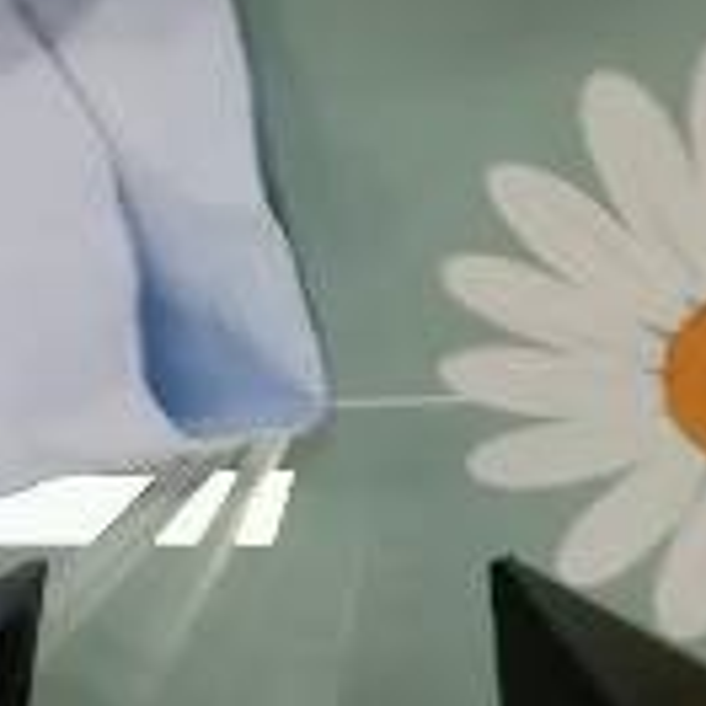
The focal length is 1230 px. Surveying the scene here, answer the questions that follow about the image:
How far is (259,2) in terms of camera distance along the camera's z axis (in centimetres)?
22.0

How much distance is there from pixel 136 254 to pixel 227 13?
57mm

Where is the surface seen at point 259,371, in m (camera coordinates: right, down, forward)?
(-0.020, 0.004, 0.256)

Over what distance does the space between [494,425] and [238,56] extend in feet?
0.282

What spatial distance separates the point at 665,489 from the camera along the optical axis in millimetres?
234

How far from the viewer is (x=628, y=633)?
168 millimetres

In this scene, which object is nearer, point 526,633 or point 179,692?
point 526,633

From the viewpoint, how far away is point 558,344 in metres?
0.228

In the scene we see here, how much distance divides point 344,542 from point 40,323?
0.084 meters

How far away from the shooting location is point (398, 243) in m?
0.231

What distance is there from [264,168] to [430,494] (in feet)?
0.249

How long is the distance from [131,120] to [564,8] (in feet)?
0.285

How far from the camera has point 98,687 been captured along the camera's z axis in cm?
33.2

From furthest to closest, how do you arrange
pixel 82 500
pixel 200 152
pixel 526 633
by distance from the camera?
pixel 82 500 > pixel 200 152 > pixel 526 633

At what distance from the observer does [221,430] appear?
0.268m

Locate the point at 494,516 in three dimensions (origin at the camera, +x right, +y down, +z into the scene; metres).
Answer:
(0.029, 0.033, 0.253)

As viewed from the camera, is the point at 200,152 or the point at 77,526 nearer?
the point at 200,152

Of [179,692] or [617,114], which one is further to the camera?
[179,692]

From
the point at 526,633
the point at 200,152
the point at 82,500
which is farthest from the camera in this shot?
the point at 82,500

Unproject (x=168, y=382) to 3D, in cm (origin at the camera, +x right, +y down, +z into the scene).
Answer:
(-4.0, 0.6, 26.4)

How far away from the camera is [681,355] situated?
0.720 feet

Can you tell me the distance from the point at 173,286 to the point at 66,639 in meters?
0.124

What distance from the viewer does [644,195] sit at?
208 millimetres
